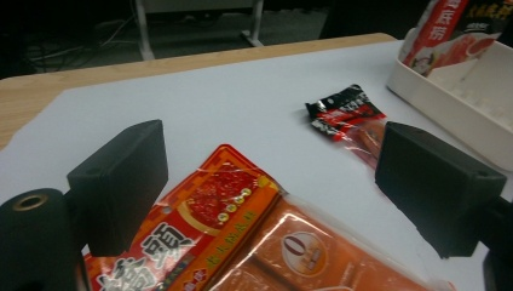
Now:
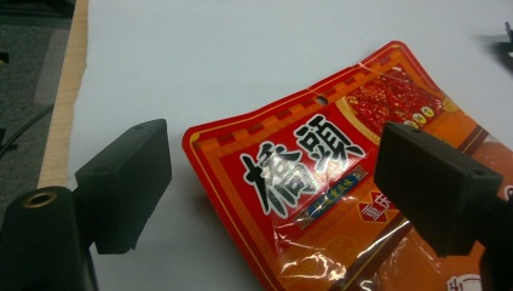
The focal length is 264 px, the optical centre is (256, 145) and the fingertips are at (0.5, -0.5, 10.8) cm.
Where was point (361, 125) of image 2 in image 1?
[194, 220]
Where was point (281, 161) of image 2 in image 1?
[130, 270]
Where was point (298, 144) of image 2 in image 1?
[143, 252]
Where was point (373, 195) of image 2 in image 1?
[193, 273]
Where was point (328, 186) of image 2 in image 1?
[164, 276]
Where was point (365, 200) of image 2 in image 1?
[187, 279]
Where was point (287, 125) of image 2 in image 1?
[136, 240]
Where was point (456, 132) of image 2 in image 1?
[262, 203]
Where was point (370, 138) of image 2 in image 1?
[200, 229]
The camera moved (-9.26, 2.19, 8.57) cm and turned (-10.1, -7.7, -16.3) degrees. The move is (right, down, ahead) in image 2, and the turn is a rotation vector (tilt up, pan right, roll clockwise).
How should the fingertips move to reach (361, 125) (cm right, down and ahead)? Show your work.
Match in image 1: (194, 220)
Lens distortion: small
With the camera's turn undone = (194, 220) rotated by (10.1, 7.7, 16.3) degrees = (220, 157)
Shift in x = 220 - 361 = -141 px
Pixels from centre = 220 - 256 = -36 px
Depth = (focal length · move right - pixels from centre · move ahead) / shift = (264 · (-9.26) - (-36) · 8.57) / (-141) = (-2444.64 - (-308.52)) / (-141) = -2136.12 / (-141) = 15.1 cm
Right of the camera = (x - centre x) · depth / focal length = (361 - 256) · 15.1 / 264 = 6.0 cm
Down from the camera = (y - centre y) · depth / focal length = (125 - 145) · 15.1 / 264 = -1.1 cm
Offset = (right, down, depth) - fingertips = (6.0, -1.1, 15.1) - (0.5, -0.5, 10.8) = (5.5, -0.6, 4.3) cm
Would the fingertips close on that exact spot? no
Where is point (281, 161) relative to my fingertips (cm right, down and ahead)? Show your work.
Match in image 1: (130, 270)
Lens distortion: small
With the camera's turn undone = (130, 270) rotated by (10.1, 7.7, 16.3) degrees = (156, 182)
Shift in x = 156 - 281 = -125 px
Pixels from centre = 156 - 256 = -100 px
Depth = (focal length · move right - pixels from centre · move ahead) / shift = (264 · (-9.26) - (-100) · 8.57) / (-125) = (-2444.64 - (-857)) / (-125) = -1587.64 / (-125) = 12.7 cm
Right of the camera = (x - centre x) · depth / focal length = (281 - 256) · 12.7 / 264 = 1.2 cm
Down from the camera = (y - centre y) · depth / focal length = (161 - 145) · 12.7 / 264 = 0.8 cm
Offset = (right, down, depth) - fingertips = (1.2, 0.8, 12.7) - (0.5, -0.5, 10.8) = (0.7, 1.3, 1.9) cm
Would the fingertips close on that exact spot? maybe
